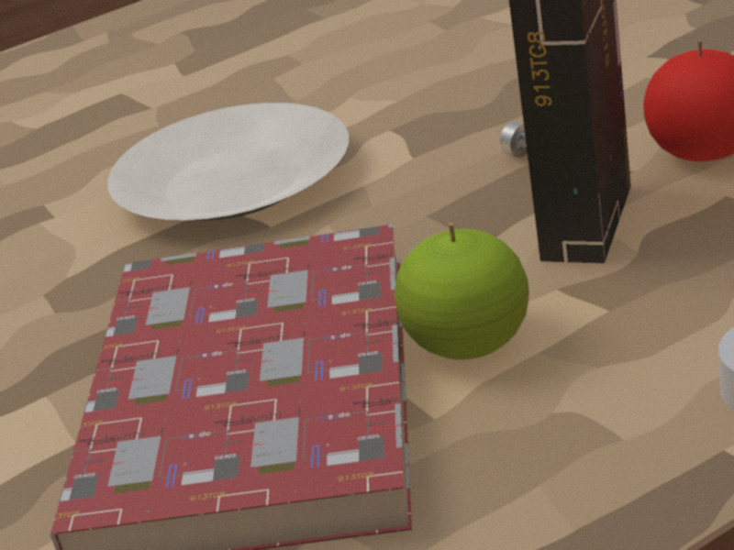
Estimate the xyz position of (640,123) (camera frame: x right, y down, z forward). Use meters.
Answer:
(0.184, -0.102, 0.944)

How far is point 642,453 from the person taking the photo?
66.0 centimetres

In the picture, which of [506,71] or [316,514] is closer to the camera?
[316,514]

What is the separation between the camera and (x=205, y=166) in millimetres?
990

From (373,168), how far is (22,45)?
472 millimetres

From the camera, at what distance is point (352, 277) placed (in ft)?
2.584

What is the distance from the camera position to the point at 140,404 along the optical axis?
71.6cm

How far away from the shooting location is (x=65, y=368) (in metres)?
0.805

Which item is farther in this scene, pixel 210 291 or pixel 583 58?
pixel 210 291

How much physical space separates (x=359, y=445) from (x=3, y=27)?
3031 mm

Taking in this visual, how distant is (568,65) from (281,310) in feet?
0.665

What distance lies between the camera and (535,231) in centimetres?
84.8

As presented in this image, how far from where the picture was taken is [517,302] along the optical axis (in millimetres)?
720

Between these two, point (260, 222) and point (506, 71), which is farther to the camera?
point (506, 71)

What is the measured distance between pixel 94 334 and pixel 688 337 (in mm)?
343

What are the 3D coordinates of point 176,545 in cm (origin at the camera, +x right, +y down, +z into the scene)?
(-8.8, 12.5, 64.8)

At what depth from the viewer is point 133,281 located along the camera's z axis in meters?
0.824
